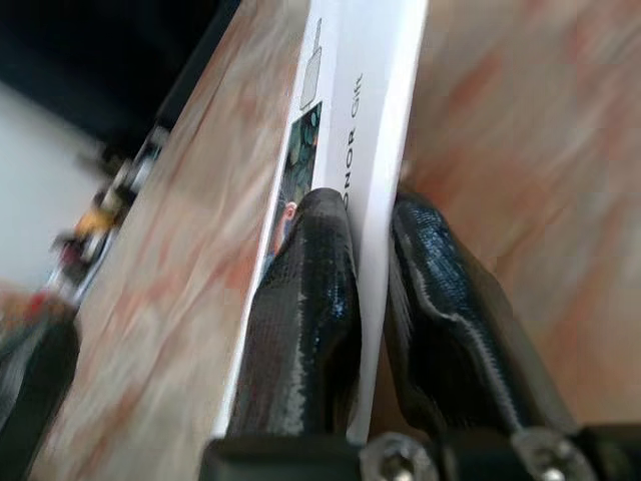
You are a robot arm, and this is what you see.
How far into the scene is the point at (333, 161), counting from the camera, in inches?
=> That's 4.5 in.
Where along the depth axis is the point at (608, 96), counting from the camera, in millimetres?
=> Somewhere near 123 mm.
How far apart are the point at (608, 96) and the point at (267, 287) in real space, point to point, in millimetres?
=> They're about 122 mm apart.
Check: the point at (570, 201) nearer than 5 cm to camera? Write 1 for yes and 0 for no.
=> 0
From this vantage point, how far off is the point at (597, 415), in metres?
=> It's roughly 0.084 m from the lens.
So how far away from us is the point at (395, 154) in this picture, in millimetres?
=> I'd say 82 mm.
